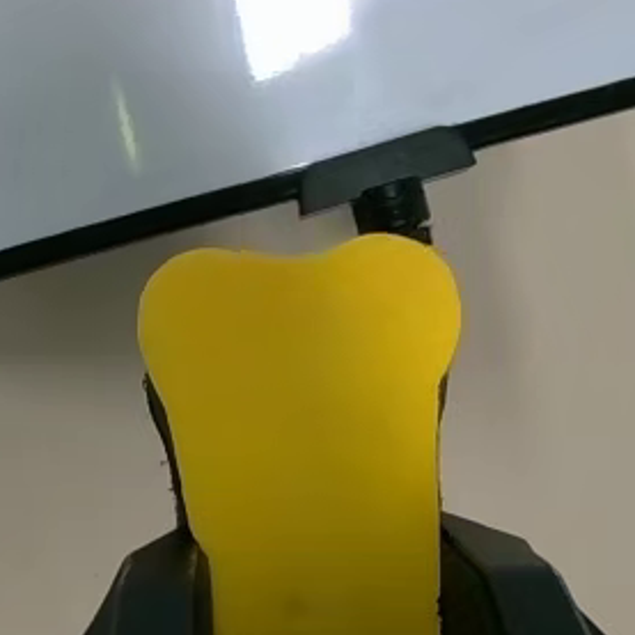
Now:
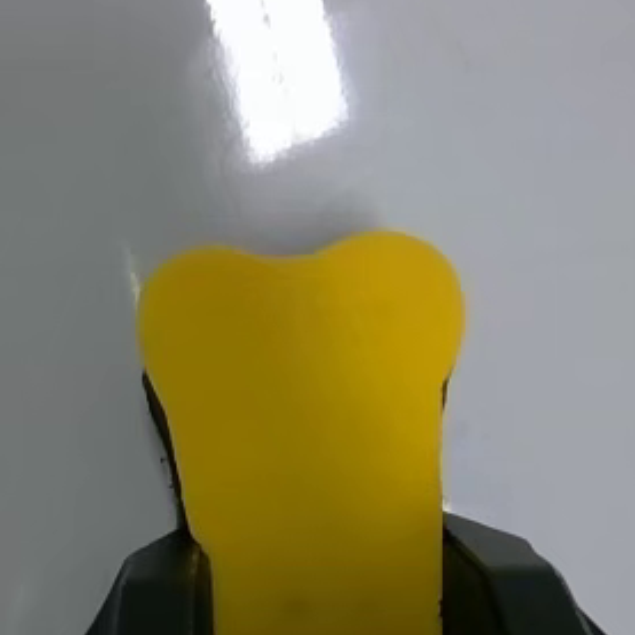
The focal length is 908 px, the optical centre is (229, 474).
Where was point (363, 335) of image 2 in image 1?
moved
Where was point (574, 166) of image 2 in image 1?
out of view
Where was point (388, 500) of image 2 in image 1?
moved
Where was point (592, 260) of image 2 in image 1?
out of view
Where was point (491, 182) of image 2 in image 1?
out of view
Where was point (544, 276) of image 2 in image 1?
out of view
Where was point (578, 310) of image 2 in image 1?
out of view
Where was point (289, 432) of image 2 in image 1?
moved
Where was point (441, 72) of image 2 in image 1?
out of view
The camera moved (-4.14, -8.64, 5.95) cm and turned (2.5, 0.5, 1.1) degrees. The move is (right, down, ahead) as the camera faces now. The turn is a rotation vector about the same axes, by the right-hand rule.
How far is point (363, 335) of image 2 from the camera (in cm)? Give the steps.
Match in image 1: it moved, so can't triangulate
Depth: about 8.8 cm
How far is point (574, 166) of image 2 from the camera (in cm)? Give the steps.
Match in image 1: out of view, so can't triangulate
Depth: about 11.2 cm
